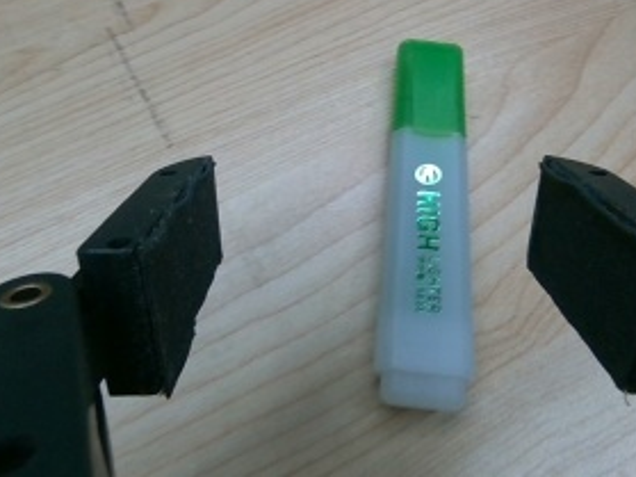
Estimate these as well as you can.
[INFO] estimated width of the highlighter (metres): 0.024
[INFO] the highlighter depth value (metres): 0.128
